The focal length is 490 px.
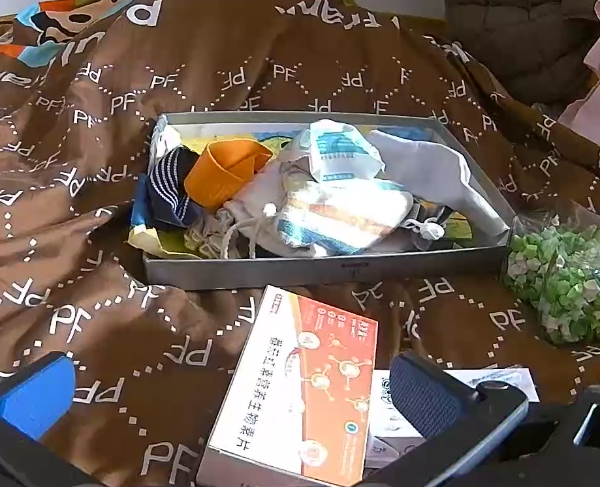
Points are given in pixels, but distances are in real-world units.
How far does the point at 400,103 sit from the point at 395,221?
0.29 m

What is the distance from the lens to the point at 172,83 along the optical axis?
583 mm

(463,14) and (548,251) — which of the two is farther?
(463,14)

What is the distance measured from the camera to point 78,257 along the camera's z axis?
0.37 m

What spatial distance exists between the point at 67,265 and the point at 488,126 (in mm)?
558

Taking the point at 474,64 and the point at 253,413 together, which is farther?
the point at 474,64

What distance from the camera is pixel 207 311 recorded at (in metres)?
0.36

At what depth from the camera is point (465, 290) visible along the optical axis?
0.40 m

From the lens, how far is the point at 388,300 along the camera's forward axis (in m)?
0.40

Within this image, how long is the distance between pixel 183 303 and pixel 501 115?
0.54 metres

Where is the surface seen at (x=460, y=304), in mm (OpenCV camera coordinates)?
(133, 50, 386)

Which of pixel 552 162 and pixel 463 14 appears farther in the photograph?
pixel 463 14

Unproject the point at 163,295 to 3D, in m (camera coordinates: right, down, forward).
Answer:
(-0.104, 0.040, 0.365)

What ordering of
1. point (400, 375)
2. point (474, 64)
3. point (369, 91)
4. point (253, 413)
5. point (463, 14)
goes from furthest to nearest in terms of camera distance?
point (463, 14) > point (474, 64) > point (369, 91) > point (253, 413) > point (400, 375)

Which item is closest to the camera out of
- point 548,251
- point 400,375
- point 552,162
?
point 400,375

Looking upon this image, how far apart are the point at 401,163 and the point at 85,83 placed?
383 mm

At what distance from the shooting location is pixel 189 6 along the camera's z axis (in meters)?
0.67

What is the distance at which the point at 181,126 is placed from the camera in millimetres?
552

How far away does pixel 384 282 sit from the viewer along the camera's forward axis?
0.41m

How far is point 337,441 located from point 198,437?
7.8 cm

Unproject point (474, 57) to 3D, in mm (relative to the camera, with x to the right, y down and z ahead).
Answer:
(323, -330, 799)

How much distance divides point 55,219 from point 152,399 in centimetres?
20.5

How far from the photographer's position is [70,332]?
28.4 centimetres
